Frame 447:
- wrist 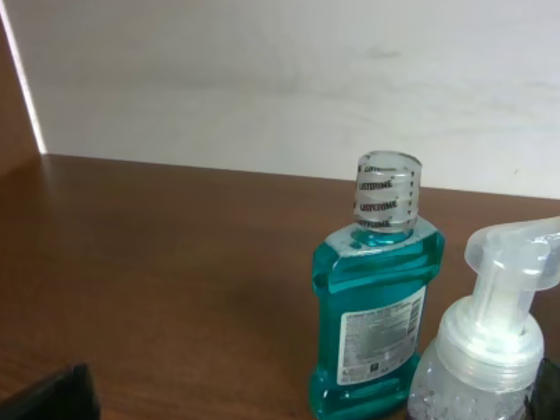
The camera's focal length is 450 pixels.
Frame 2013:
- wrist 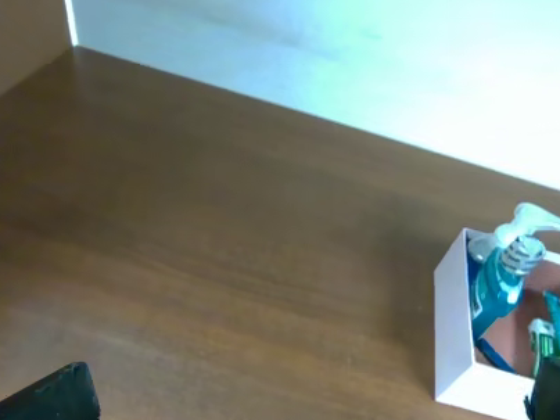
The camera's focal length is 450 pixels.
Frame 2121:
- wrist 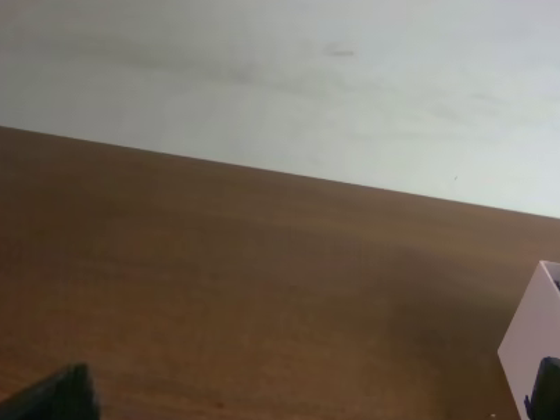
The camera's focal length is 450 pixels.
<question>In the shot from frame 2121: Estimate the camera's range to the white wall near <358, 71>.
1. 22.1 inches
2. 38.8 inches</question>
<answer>1</answer>
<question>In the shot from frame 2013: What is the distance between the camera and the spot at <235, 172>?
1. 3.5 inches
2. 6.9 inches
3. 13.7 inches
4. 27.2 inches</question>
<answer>4</answer>
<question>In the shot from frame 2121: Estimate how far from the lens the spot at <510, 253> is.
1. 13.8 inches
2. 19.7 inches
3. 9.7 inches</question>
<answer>2</answer>
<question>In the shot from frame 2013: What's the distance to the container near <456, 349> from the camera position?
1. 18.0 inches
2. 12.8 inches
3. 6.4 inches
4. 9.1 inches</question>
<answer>1</answer>
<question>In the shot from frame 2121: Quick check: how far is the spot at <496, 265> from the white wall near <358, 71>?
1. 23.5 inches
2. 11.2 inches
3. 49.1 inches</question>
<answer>2</answer>
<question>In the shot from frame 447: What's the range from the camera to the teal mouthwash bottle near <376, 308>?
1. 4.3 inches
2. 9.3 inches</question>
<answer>2</answer>
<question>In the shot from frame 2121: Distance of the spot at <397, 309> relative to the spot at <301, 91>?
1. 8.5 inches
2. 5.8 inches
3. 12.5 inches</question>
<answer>3</answer>
